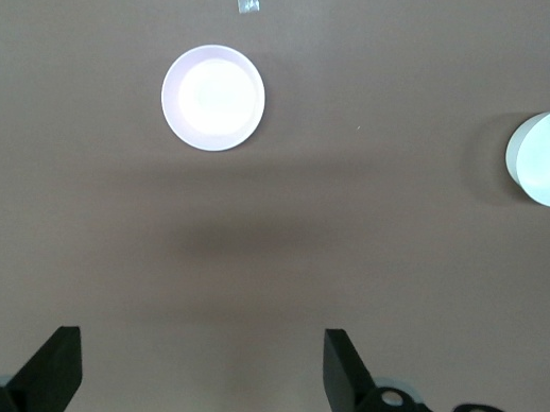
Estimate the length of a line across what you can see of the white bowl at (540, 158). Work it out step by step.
Actual span ≈ 10.4 cm
Opposite edges: (535, 116), (535, 201)
Apparent span = 201 − 116 = 85 px
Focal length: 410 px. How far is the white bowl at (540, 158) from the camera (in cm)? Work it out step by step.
Distance = focal length × actual span / apparent span = 410 × 10.4 / 85 = 50.2 cm
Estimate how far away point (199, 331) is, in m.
0.60
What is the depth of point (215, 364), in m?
0.61
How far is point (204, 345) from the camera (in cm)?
60.4
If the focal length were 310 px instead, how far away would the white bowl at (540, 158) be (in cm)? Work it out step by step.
Distance = focal length × actual span / apparent span = 310 × 10.4 / 85 = 37.9 cm
